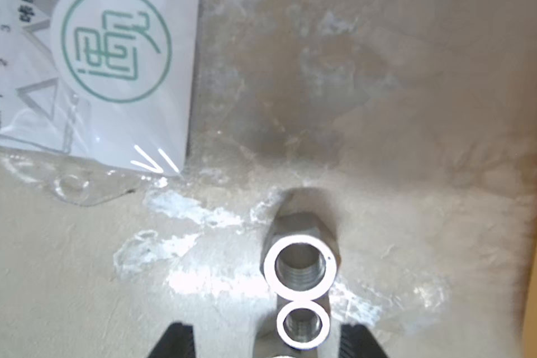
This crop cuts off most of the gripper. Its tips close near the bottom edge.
Q1. Is the silver nut at (300, 243) to the gripper's left or to its right?
A1. Right, judging by the image.

Q2. Along the line the hand is pointing, how far ahead of the fingertips does the silver nut at (300, 243) lie?
A2. Looks like 4.1 cm.

